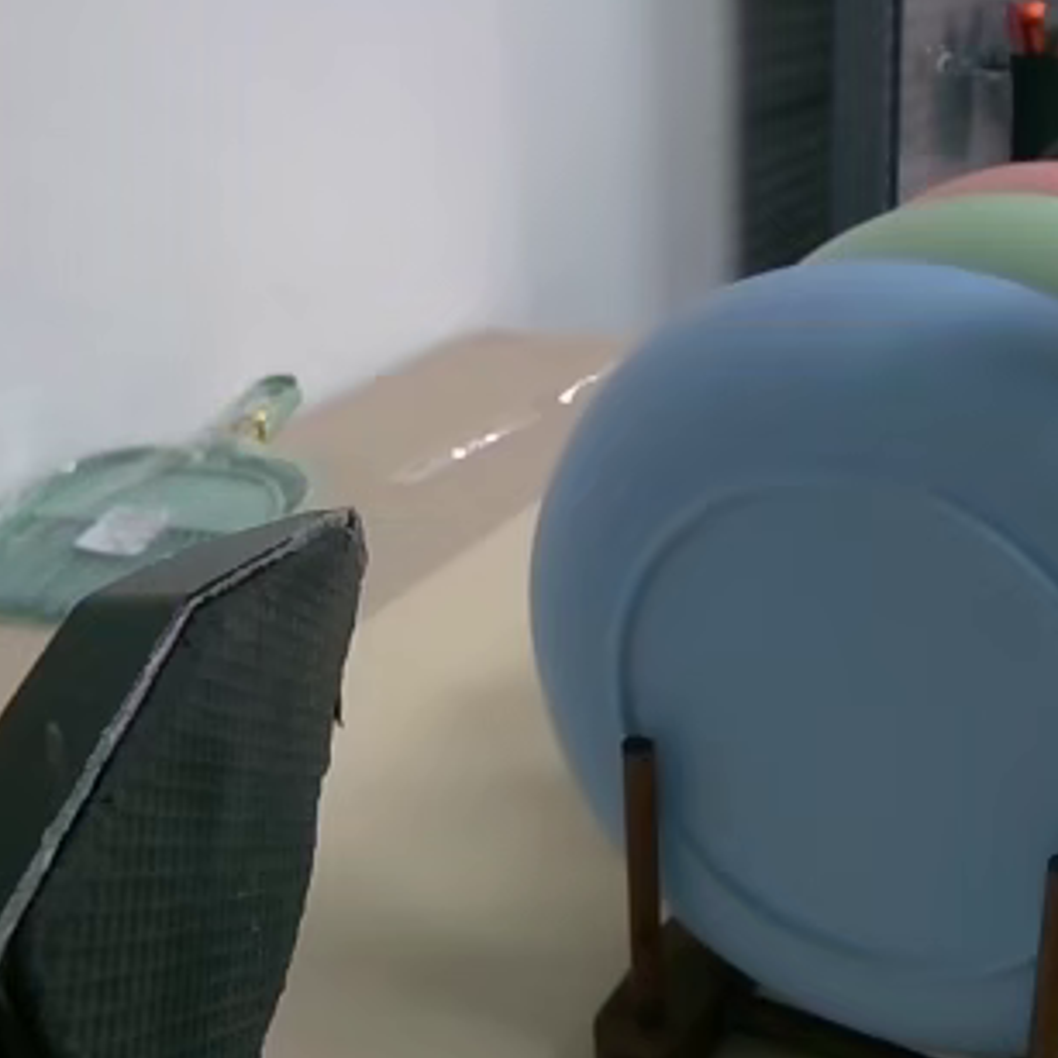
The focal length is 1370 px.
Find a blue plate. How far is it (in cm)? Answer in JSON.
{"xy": [925, 570], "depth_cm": 25.5}
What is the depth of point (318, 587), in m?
0.092
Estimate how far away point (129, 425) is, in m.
0.717
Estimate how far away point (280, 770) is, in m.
0.084
